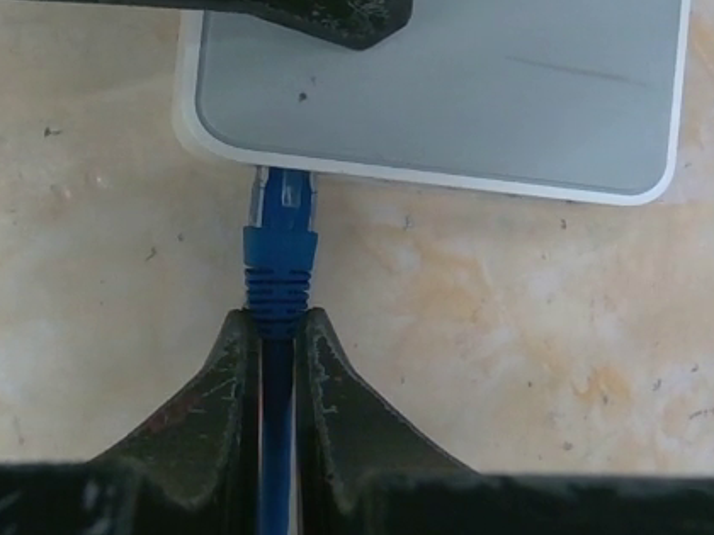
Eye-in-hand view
Looking through the camera, the spot at (318, 433) is about 8.6 cm away.
Looking through the camera, the spot at (604, 84) is about 14.9 cm away.
Looking through the camera, the spot at (106, 359) is about 14.4 cm away.
Looking through the camera, the spot at (417, 355) is about 16.6 cm away.
Looking through the camera, the spot at (524, 185) is about 14.7 cm away.
Looking through the camera, the spot at (153, 289) is about 14.6 cm away.
